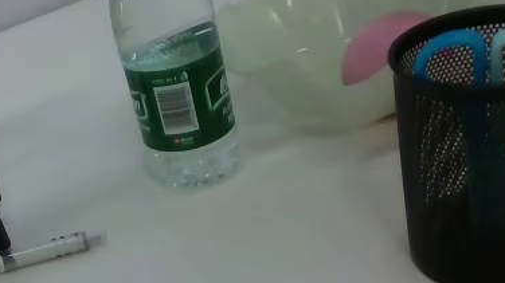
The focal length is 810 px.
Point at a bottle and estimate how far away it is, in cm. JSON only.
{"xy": [161, 6], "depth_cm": 45.1}
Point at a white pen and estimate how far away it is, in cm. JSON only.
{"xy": [77, 243], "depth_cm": 46.6}
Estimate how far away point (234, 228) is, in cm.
45.6
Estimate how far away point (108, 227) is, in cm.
48.9
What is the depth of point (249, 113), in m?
0.580
